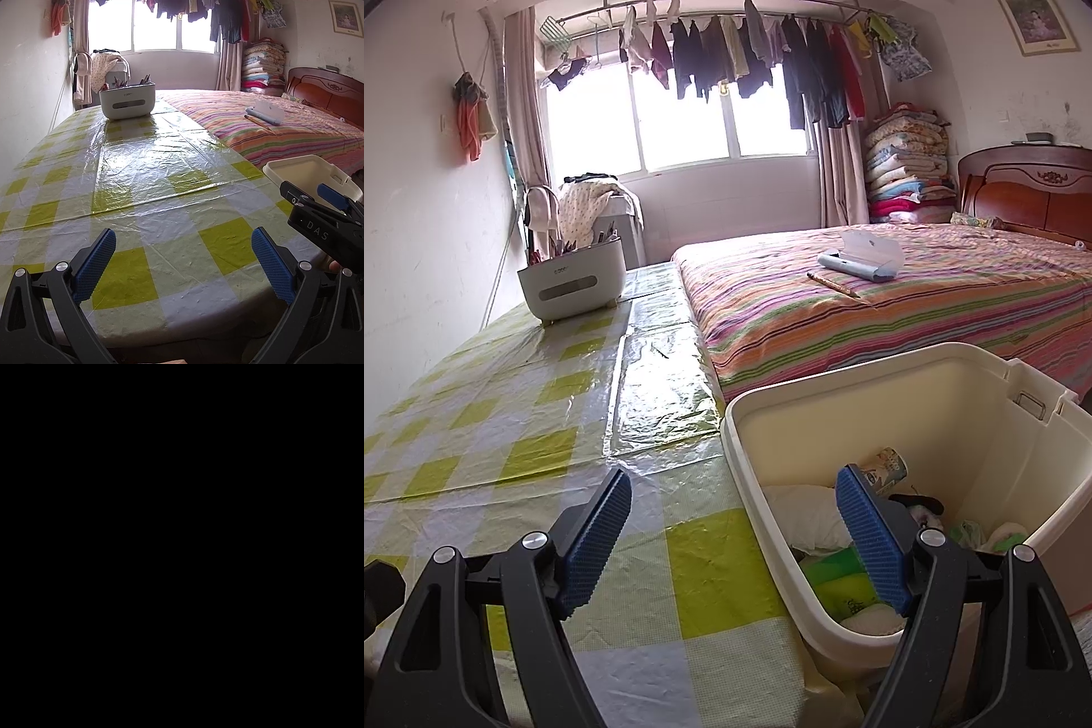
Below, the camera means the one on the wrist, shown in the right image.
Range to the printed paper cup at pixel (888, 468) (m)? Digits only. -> 0.234
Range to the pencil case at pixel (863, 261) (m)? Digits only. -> 0.507
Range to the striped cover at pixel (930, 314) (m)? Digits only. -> 0.401
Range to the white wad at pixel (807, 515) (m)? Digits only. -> 0.205
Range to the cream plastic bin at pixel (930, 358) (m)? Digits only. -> 0.236
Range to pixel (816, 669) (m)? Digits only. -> 0.074
